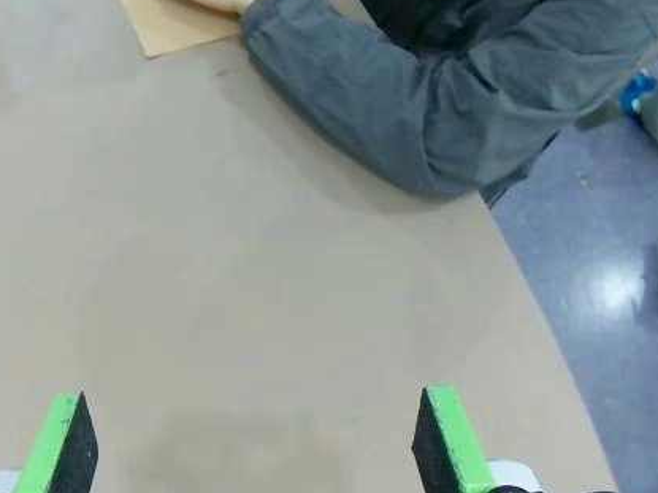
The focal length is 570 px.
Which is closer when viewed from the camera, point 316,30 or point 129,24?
point 316,30

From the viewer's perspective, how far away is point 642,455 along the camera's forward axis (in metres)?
1.47

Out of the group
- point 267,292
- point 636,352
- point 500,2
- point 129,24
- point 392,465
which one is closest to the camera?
point 392,465

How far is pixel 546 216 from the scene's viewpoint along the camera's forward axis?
5.530 ft

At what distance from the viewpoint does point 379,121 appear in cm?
47.9

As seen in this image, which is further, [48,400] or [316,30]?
[316,30]

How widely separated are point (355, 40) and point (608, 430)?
4.729 feet

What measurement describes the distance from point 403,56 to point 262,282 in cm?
23.6

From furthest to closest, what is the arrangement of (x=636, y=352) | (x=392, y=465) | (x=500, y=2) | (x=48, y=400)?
1. (x=636, y=352)
2. (x=500, y=2)
3. (x=392, y=465)
4. (x=48, y=400)

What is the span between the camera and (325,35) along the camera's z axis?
0.50 m

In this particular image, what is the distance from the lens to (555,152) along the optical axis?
1790 mm

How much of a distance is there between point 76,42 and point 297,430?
17.27 inches

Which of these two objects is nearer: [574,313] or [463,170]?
[463,170]

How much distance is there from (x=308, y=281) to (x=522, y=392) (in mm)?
217

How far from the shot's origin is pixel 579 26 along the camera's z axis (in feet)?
1.42

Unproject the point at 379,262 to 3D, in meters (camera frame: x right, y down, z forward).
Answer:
(0.045, 0.014, 0.507)

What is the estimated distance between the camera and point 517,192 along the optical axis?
5.562 ft

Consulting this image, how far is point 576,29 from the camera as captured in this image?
43.5 cm

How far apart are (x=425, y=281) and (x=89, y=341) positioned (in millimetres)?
291

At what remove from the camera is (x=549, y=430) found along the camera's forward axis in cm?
48.0

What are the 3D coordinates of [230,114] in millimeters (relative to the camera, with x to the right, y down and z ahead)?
(-92, -125, 533)

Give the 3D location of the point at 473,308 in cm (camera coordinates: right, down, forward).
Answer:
(13.1, 5.5, 50.9)

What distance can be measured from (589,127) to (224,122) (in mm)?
1718
